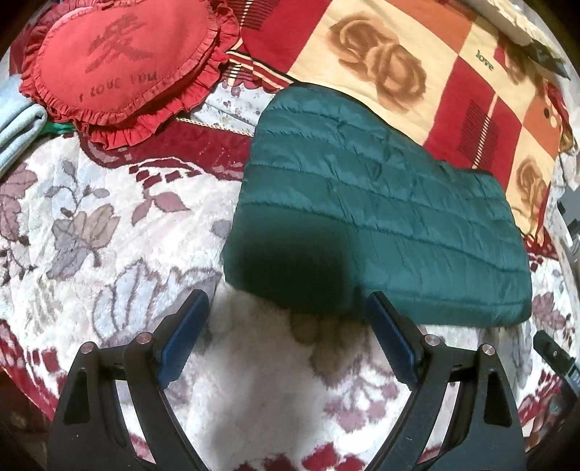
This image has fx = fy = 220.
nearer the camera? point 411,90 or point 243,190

point 243,190

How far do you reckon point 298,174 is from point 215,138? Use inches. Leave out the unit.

9.1

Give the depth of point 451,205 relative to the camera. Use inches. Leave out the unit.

7.0

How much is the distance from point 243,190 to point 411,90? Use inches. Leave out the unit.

14.5

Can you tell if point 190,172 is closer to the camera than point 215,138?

Yep

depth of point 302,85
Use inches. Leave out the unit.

8.7

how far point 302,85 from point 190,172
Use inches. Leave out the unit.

7.3

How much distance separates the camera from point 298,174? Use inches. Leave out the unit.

6.9

